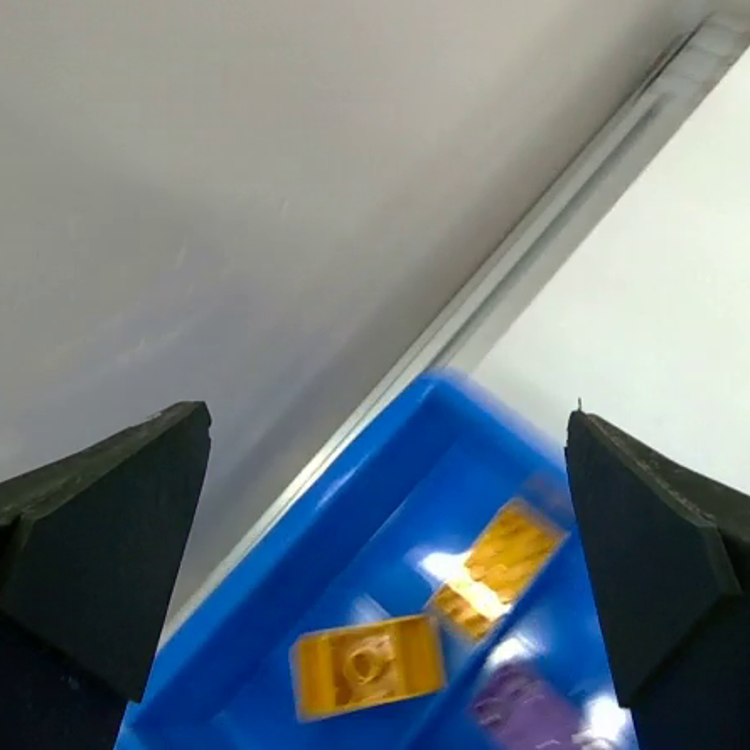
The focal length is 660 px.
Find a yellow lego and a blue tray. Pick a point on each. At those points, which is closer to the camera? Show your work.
Yellow lego: at (385, 661), depth: about 27.7 cm
Blue tray: at (359, 551), depth: about 33.5 cm
Depths: 27.7 < 33.5
Closer: yellow lego
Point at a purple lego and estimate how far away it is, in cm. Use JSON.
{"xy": [519, 708], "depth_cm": 27.9}
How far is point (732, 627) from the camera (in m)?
0.072
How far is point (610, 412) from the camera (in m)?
0.356
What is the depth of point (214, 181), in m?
0.242
